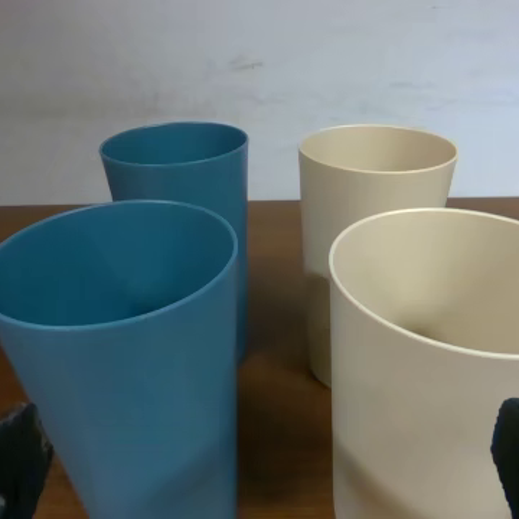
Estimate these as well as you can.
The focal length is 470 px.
What direction, left or right, puts the gripper in line with the blue cup at pixel (105, 287)?

From what I can see, left.

Along the line the hand is pointing, how far ahead of the fingertips does the blue cup at pixel (105, 287) lie?

Roughly 11.1 cm.

